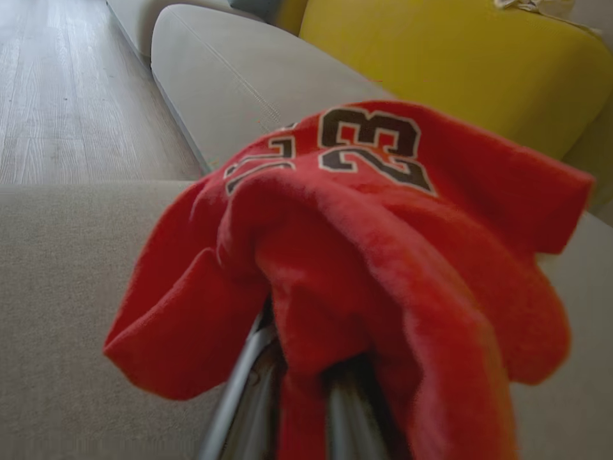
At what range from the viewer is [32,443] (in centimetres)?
12.3

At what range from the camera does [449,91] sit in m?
0.840

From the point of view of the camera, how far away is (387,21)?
980mm

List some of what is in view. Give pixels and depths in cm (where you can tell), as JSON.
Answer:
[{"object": "lettered red garment", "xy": [377, 242]}, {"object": "seat", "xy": [20, 287], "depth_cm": 17.5}]

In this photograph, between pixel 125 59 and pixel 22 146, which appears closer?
pixel 22 146

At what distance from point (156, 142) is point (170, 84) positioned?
19.0 centimetres

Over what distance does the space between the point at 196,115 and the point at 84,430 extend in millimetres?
815

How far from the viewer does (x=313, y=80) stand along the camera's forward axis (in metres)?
0.722

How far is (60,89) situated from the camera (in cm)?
104.9

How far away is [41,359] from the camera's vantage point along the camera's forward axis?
14.8 cm

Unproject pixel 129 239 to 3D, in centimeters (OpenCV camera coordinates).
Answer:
(-12.5, 0.7, 22.0)

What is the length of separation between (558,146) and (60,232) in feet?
3.284

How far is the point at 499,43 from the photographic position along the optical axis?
0.747m

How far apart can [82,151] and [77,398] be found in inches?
36.02

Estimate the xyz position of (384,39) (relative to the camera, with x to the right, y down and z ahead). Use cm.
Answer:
(24.3, -59.6, 99.3)

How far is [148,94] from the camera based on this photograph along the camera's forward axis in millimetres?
1228

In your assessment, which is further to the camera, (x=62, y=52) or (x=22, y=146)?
(x=62, y=52)

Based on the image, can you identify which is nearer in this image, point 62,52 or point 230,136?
point 230,136
